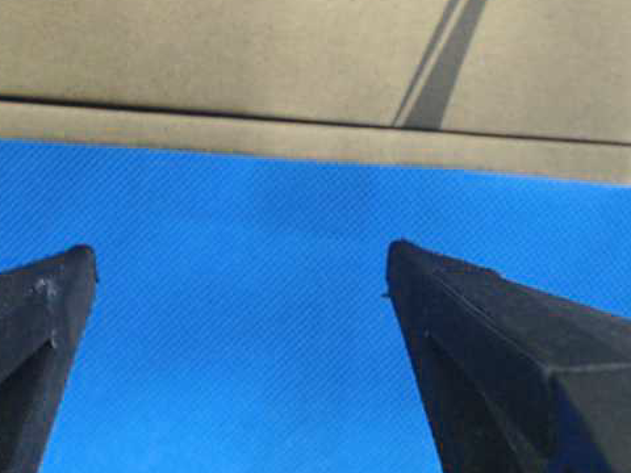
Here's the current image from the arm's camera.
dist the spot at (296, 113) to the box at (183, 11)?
2.3 cm
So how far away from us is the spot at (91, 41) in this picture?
12.6 cm
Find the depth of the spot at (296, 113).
13.1 cm
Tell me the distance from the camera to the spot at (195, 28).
12.7 cm
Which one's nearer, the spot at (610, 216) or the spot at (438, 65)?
the spot at (438, 65)
